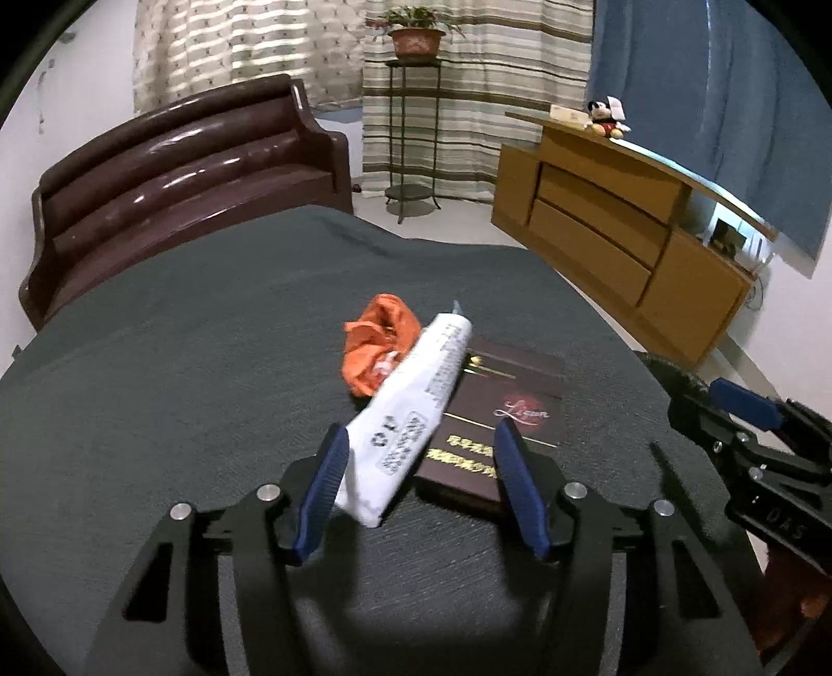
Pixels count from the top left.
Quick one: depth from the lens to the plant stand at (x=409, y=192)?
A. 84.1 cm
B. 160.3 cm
B
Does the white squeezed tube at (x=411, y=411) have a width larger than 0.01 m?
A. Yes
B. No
A
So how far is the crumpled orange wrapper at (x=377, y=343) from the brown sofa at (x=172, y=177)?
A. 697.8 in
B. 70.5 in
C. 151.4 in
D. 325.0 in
B
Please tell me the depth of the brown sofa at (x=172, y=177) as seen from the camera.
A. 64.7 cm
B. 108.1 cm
B
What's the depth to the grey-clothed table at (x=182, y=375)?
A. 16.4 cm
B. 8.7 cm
A
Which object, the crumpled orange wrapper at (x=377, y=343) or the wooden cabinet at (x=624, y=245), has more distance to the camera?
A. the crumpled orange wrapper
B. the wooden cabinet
B
